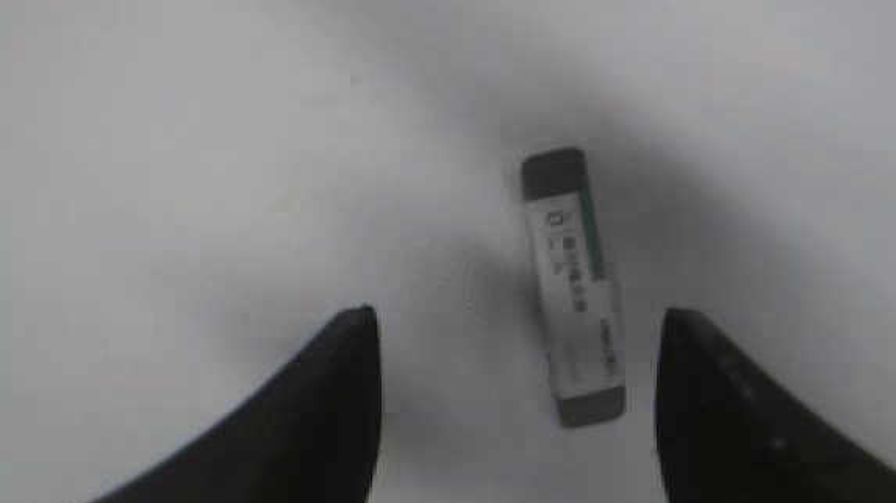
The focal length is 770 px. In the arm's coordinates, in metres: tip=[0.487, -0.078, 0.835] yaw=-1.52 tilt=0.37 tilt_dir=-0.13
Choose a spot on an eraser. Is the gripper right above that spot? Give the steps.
Eraser: pixel (574, 289)
Spot straight below the gripper: (494, 306)
Error right in the picture ≈ 0.018 m
Error up in the picture ≈ 0.005 m
Picture right, in the arm's axes = (cos(yaw), sin(yaw)) = (cos(-1.52), sin(-1.52)) = (0.051, -0.999)
Picture up, in the arm's axes = (-sin(yaw), cos(yaw)) = (0.999, 0.051)
Move = error right * picture right + error up * picture up = 0.018 * (0.051, -0.999) + 0.005 * (0.999, 0.051) = (0.006, -0.018) m
New position = tip + move = (0.487, -0.078) + (0.006, -0.018) = (0.493, -0.096) m
Distance to move = sqrt(0.006^2 + (-0.018)^2) = 0.019 m
Lined up (within 0.02 m)? 0.019 < 0.02, so yes
